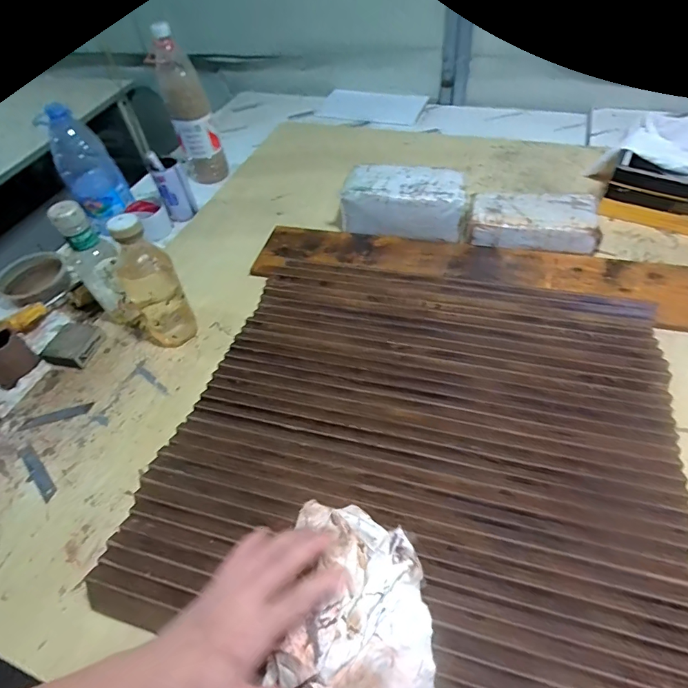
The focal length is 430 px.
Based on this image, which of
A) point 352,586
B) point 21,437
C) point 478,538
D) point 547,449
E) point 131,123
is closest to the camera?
point 352,586

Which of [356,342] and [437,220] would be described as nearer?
[356,342]

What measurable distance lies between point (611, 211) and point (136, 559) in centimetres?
92.1

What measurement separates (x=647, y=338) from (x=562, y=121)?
2.414 ft

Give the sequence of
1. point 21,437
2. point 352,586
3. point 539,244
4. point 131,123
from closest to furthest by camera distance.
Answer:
point 352,586 < point 21,437 < point 539,244 < point 131,123

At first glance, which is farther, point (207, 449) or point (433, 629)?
point (207, 449)

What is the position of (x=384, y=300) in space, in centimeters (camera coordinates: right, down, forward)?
(6.2, -6.7, 65.1)

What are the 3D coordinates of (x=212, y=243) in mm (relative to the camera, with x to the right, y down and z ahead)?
(-258, -197, 838)

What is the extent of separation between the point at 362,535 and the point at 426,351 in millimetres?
264

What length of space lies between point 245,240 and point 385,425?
505 mm

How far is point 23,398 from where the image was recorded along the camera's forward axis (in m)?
0.636

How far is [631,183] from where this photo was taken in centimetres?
73.6

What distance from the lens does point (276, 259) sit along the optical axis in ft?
2.545

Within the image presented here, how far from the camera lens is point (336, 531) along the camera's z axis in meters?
0.390

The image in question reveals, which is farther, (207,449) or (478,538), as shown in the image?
(207,449)

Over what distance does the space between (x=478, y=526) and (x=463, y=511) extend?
0.020 meters

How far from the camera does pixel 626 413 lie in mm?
493

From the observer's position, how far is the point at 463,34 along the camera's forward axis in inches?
41.09

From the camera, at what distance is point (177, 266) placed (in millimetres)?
812

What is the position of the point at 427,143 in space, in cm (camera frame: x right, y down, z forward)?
(20.0, -47.9, 102.0)

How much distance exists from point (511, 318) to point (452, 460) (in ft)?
0.789

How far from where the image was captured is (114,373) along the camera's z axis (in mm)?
649

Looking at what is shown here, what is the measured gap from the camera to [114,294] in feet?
2.216
